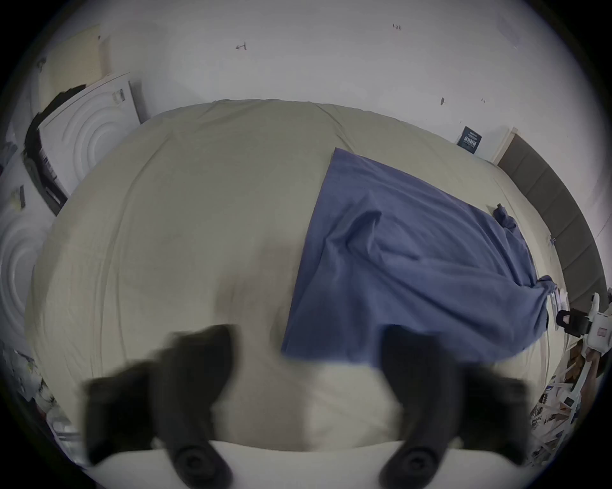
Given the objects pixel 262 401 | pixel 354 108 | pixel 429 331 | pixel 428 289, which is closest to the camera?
pixel 262 401

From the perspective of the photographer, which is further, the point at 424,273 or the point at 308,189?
the point at 308,189

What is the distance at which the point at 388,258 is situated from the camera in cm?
19.3

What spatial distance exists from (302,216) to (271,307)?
0.371 feet

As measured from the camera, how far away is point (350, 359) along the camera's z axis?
0.438 ft

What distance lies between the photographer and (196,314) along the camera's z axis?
14.1 centimetres

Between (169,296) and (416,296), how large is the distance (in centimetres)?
26.0

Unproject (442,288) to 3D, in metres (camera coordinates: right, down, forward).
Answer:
(0.167, 0.053, 0.177)

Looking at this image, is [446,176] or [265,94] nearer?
[446,176]

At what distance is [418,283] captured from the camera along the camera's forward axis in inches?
7.03

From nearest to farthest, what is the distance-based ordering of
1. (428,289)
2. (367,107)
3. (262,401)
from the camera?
(262,401) < (428,289) < (367,107)

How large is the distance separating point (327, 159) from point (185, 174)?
0.249 metres

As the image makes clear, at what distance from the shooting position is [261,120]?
0.393 metres

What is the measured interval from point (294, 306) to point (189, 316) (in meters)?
0.101

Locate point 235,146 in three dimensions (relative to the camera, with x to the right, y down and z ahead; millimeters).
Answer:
(-139, -193, 302)

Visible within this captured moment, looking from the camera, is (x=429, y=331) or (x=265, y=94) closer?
(x=429, y=331)

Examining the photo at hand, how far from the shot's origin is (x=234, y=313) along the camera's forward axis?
14.7 centimetres

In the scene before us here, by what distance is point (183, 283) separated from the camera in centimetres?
15.5

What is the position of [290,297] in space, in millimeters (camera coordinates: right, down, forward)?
(-15, 48, 161)

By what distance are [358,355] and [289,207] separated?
0.180 m

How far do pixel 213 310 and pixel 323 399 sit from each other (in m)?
0.124

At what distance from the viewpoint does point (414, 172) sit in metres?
0.316

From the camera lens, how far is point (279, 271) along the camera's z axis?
174 millimetres
